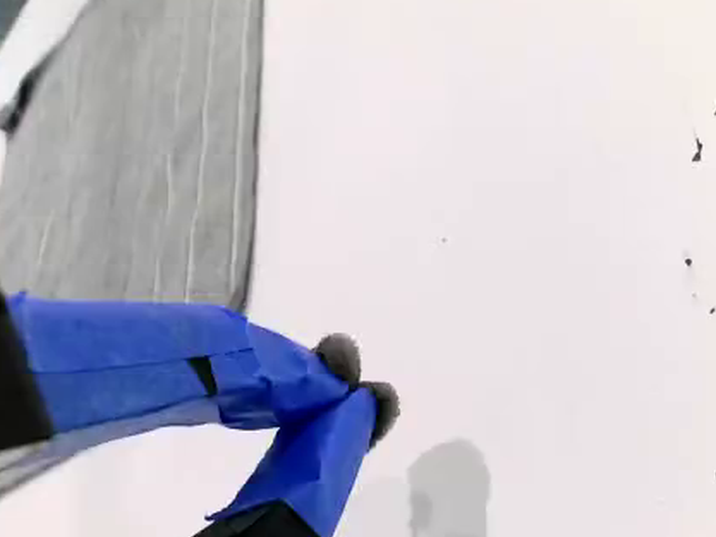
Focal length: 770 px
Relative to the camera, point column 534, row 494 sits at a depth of 0.127 meters.
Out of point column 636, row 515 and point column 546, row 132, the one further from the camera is point column 546, row 132.
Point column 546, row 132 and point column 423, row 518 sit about 0.079 meters from each other.
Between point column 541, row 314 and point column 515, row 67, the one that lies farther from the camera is point column 515, row 67.
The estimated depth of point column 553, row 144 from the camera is 0.150 meters.
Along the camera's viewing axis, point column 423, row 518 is 0.145 meters out.
